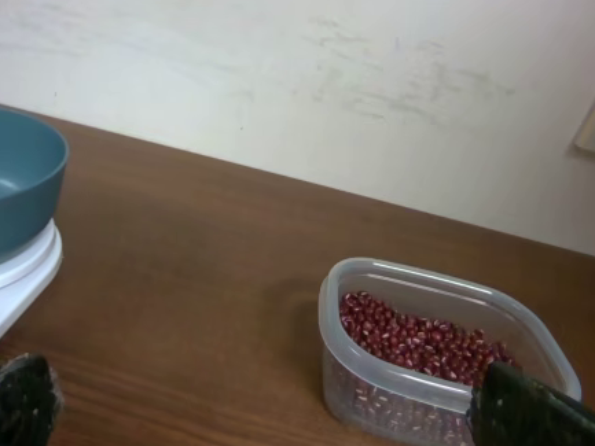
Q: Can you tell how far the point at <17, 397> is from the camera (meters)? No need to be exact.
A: 0.08 m
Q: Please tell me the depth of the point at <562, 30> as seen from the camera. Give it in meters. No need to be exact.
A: 0.53 m
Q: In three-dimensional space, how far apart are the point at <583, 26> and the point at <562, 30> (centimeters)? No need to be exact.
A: 2 cm
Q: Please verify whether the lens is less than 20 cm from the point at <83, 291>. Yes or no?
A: no
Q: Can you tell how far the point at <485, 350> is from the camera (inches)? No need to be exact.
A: 13 in
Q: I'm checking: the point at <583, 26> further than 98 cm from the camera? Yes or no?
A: no
